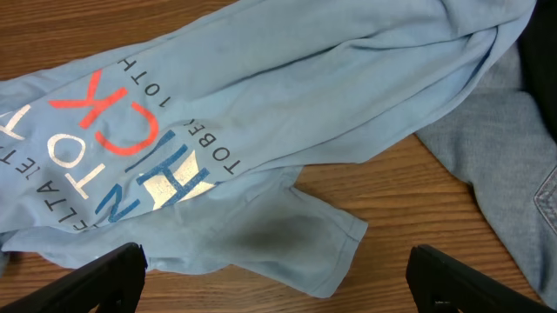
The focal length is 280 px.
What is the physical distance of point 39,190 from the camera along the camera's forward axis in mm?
277

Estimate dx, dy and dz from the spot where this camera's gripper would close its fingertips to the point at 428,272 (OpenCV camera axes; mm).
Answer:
(45, 0, -12)

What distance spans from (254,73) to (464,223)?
24.5cm

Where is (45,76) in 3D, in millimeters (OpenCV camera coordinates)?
(-234, -81, 284)

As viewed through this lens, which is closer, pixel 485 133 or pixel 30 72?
pixel 485 133

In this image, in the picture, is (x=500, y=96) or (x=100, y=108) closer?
(x=500, y=96)

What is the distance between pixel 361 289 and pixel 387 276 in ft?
0.09

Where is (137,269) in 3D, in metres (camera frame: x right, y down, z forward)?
(-0.045, 0.037, 0.091)

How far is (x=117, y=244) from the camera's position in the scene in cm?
27.1

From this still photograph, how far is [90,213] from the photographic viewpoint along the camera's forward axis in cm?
27.3

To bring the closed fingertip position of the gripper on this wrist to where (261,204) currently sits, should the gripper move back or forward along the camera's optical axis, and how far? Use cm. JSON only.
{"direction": "forward", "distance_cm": 17.4}

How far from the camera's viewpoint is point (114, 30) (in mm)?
285

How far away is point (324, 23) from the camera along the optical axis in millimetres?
278

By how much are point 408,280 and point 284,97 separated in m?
0.21

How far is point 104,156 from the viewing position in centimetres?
27.7

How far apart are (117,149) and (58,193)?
0.07 meters

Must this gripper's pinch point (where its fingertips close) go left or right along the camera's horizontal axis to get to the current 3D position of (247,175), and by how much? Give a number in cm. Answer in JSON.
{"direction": "left", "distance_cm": 2.7}

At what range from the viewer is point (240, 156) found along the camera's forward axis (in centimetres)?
27.3

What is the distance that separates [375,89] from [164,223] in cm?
24.1

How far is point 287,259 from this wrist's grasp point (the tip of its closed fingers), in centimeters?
18.2

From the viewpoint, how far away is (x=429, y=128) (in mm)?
256

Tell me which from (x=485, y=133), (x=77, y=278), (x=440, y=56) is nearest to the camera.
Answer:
(x=77, y=278)

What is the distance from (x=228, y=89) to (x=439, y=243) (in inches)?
9.75

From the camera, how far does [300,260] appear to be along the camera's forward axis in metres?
0.26

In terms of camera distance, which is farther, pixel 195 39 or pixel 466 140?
pixel 195 39

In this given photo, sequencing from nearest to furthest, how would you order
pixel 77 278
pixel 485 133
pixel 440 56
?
1. pixel 77 278
2. pixel 485 133
3. pixel 440 56

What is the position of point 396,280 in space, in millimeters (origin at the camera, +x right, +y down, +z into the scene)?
(112, 116, 260)
